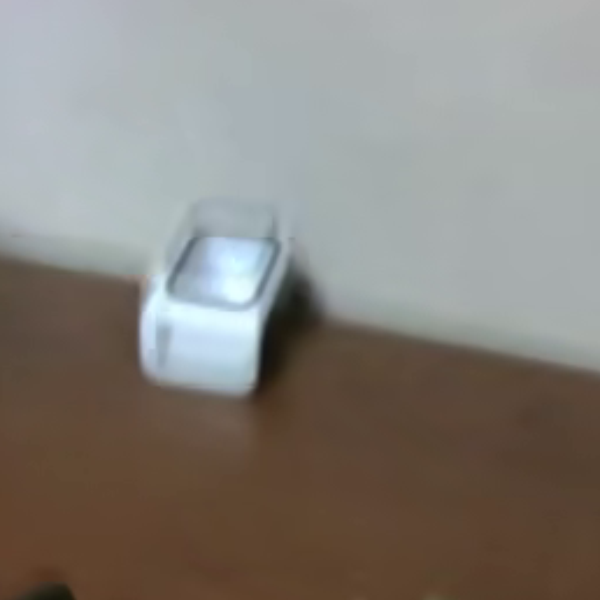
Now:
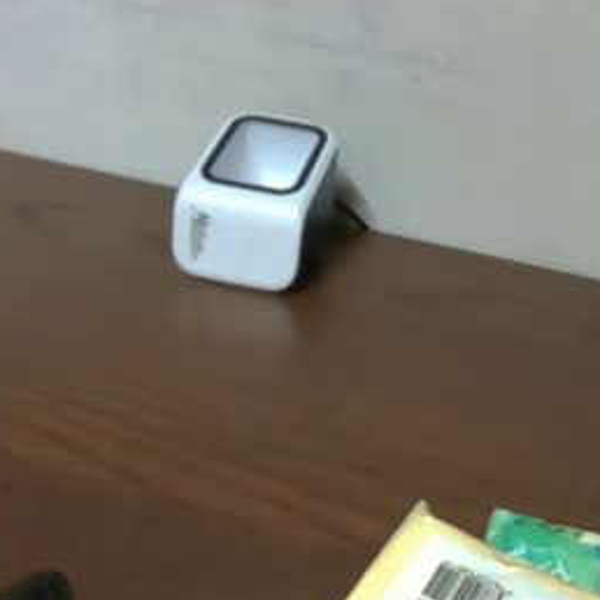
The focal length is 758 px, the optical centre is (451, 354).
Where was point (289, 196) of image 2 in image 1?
[247, 311]
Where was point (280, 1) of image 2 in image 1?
[233, 115]
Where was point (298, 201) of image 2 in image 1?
[256, 313]
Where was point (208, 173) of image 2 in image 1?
[171, 289]
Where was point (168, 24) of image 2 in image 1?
[128, 134]
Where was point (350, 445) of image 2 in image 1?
[306, 557]
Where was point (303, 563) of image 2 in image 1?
out of view
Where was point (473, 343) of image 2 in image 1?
[419, 439]
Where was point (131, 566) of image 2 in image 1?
out of view
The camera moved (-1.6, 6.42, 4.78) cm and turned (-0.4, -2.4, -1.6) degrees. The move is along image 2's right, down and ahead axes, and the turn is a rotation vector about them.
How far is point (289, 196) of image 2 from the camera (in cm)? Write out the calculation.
Match in image 1: (247, 311)
Lens distortion: small
Without the rotation = (247, 311) rotated by (0.4, 2.4, 1.6) degrees = (282, 301)
Shift in y = 301 - 196 = 105 px
Pixels from centre = 301 - 354 = -53 px
Depth = (focal length * move down - pixels from centre * move ahead) / shift = (758 * 6.42 - (-53) * 4.78) / 105 = (4866.36 - (-253.34)) / 105 = 5119.7 / 105 = 48.8 cm
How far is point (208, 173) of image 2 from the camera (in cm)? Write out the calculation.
Match in image 1: (171, 289)
Lens distortion: small
Without the rotation = (171, 289) rotated by (0.4, 2.4, 1.6) degrees = (208, 277)
Shift in y = 277 - 173 = 104 px
Pixels from centre = 277 - 354 = -77 px
Depth = (focal length * move down - pixels from centre * move ahead) / shift = (758 * 6.42 - (-77) * 4.78) / 104 = (4866.36 - (-368.06)) / 104 = 5234.42 / 104 = 50.3 cm
